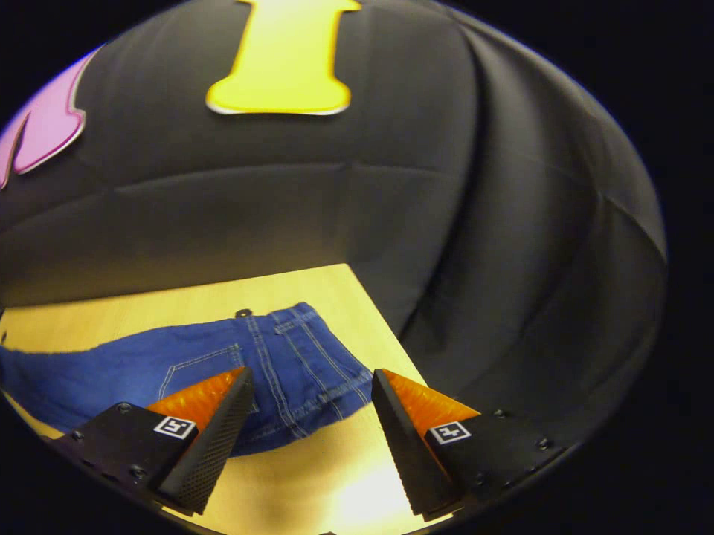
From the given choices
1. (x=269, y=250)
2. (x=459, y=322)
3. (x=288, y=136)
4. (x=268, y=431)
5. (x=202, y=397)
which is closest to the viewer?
(x=202, y=397)

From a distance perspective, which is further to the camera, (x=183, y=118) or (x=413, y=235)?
(x=413, y=235)

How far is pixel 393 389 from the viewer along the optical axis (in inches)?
4.51

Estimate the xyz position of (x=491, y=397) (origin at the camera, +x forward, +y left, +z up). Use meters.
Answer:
(0.474, -0.381, -0.376)

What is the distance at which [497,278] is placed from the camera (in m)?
0.460

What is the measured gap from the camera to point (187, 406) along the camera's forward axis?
72 millimetres

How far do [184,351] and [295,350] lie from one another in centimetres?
14.5

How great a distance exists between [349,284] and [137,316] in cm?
40.6

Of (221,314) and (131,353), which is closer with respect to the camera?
(131,353)

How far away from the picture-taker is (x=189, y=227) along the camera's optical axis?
279 mm

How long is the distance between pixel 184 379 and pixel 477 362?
615 millimetres

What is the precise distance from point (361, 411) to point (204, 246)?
34.5cm

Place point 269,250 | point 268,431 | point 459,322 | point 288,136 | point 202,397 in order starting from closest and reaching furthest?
point 202,397 → point 268,431 → point 288,136 → point 269,250 → point 459,322

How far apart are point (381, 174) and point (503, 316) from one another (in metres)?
0.421

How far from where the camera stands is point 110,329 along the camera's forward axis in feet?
0.753

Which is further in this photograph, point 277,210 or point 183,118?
point 277,210

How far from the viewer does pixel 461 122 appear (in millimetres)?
348

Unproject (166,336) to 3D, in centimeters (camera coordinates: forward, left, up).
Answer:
(22.7, 24.4, -10.4)

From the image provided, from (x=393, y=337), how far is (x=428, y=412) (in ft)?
0.844

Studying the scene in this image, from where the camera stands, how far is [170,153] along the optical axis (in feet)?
0.631

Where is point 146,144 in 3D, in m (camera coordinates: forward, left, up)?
(0.165, 0.243, 0.179)

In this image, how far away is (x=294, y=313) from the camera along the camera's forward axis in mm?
302

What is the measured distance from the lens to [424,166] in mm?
386
